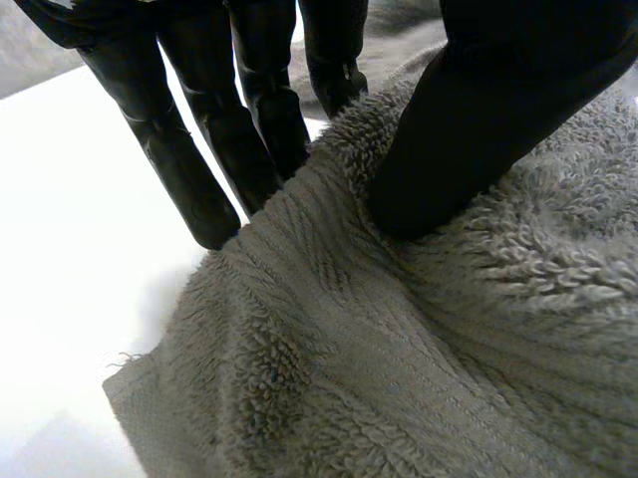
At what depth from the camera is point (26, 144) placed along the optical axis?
1.109ft

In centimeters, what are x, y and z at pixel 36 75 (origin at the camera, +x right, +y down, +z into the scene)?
(-39.7, -23.4, 54.3)

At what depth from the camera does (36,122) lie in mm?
384

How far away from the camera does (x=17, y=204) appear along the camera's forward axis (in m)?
0.254

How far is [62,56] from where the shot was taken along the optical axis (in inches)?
22.09

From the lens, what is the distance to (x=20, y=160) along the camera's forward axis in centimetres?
31.1

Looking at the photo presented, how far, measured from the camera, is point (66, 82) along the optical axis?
501 mm

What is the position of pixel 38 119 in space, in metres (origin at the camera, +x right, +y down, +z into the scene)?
(-0.287, -0.126, 0.396)

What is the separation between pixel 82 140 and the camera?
0.319 meters

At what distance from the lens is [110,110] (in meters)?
0.369

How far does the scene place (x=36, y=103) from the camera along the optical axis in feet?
1.483
